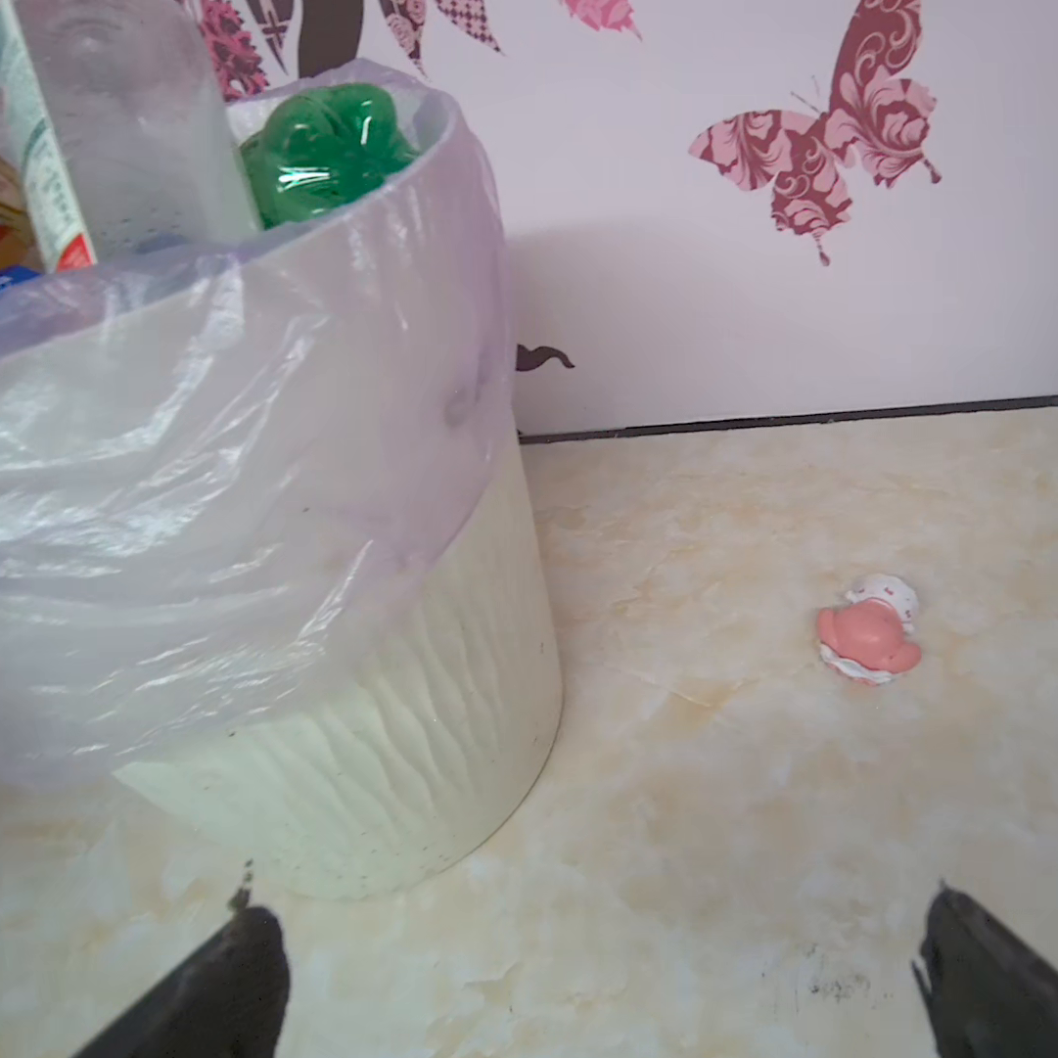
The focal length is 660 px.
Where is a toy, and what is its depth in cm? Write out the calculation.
Pixel: (869, 629)
Opposite edges: (867, 576), (870, 684)
Size in the image = √((870 - 867)² + (684 - 576)²) = 108 px
Actual size ≈ 6.7 cm
Depth = focal length · actual size / size in the image = 660 · 6.7 / 108 = 40.9 cm
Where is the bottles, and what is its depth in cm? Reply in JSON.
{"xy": [117, 121], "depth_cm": 21.3}
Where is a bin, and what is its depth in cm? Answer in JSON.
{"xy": [401, 762], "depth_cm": 28.4}
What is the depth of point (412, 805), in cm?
30.6
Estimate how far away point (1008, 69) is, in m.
0.467
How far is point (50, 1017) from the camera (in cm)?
34.1
